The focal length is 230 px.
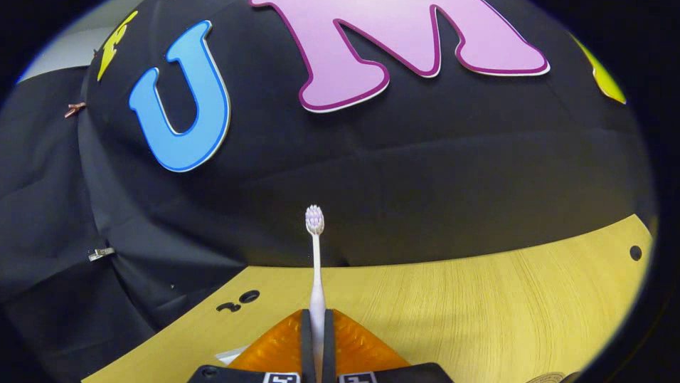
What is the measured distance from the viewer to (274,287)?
43.7 cm

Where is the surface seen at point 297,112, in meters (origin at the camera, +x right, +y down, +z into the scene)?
(-0.054, -0.124, 0.292)

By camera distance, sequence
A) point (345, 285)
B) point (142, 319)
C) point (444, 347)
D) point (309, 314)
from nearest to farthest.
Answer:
point (309, 314)
point (444, 347)
point (345, 285)
point (142, 319)

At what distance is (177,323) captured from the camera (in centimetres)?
32.2

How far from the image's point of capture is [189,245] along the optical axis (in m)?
0.53

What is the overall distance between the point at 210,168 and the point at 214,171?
0.01m

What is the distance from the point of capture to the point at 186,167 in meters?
0.38

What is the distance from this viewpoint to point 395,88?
24.9 cm

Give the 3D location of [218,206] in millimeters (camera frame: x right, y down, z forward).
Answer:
(-257, 31, 433)

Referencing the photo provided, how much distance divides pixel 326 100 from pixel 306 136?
0.212 feet

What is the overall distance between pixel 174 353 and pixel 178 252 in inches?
14.84

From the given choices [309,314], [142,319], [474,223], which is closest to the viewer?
[309,314]

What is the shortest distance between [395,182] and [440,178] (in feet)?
0.21

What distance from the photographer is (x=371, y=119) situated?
0.907ft

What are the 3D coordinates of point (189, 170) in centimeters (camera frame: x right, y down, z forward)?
(-30.1, -5.6, 38.9)

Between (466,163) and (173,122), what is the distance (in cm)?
50.0

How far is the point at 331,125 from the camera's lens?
0.960ft

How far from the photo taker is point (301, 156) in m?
0.33

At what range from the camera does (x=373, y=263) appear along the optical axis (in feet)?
1.37

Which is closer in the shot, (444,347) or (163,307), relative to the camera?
(444,347)

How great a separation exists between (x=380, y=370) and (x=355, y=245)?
34.6 cm

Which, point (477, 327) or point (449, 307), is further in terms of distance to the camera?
point (449, 307)

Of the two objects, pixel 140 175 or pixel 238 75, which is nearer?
pixel 238 75
